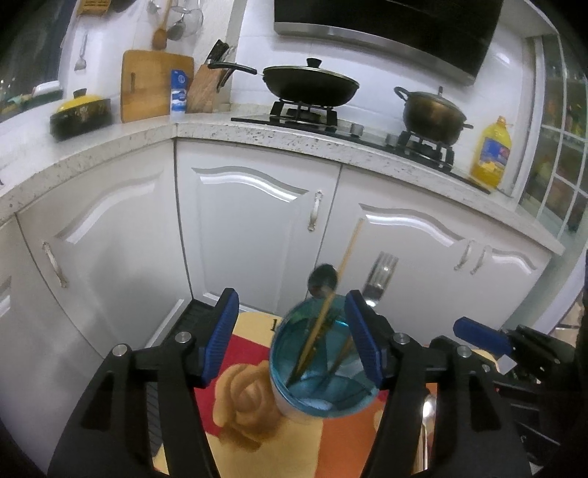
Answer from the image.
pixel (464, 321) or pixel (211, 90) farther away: Pixel (211, 90)
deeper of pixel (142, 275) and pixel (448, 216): Pixel (142, 275)
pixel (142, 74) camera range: 50.9 cm
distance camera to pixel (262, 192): 56.0 cm
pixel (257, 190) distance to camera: 56.1 cm
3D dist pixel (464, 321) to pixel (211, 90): 101.5 cm
